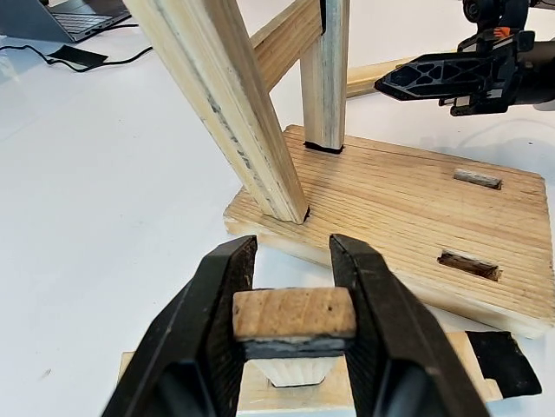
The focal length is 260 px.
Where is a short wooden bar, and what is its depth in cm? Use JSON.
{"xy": [294, 313], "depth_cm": 6.6}
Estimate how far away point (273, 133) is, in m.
0.14
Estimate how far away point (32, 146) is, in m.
0.31
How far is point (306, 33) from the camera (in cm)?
15.4
